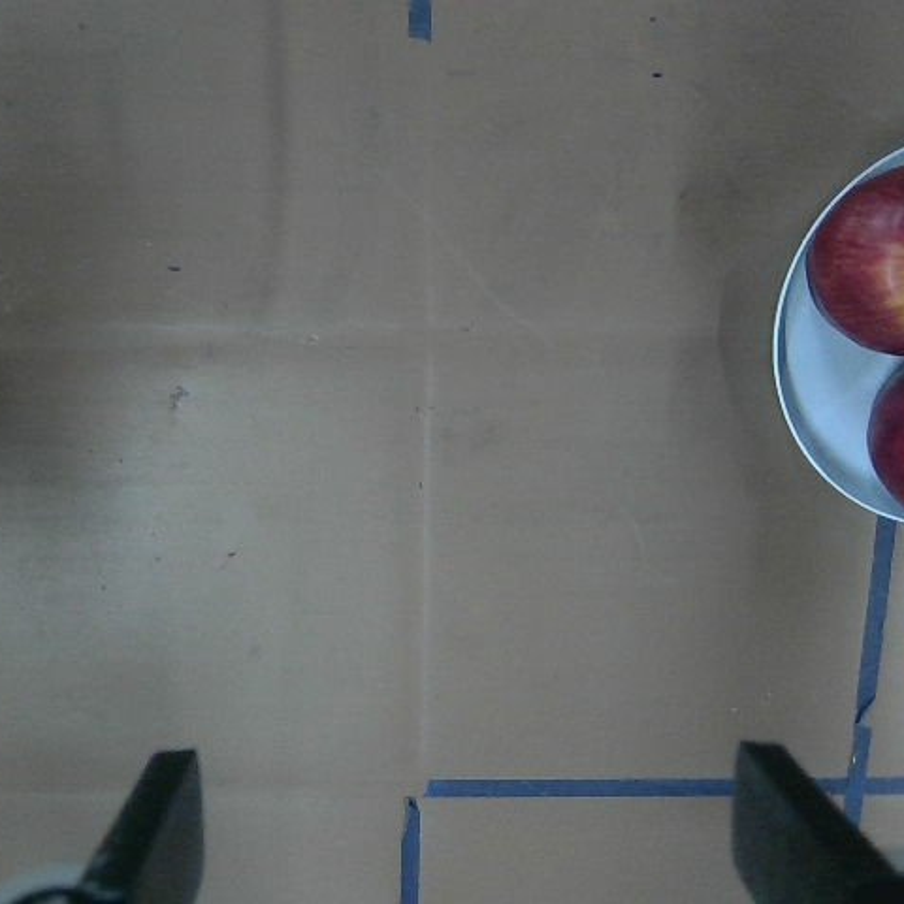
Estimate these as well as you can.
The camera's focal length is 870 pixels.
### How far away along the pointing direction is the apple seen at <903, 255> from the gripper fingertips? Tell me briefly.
Estimated 0.198 meters.

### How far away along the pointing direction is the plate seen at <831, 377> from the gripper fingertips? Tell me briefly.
Estimated 0.262 meters.

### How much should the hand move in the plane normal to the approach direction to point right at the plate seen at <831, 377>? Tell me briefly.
Go 0.191 meters right and 0.068 meters up.

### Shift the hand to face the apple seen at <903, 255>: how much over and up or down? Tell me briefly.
I'd say 0.185 meters right and 0.117 meters up.

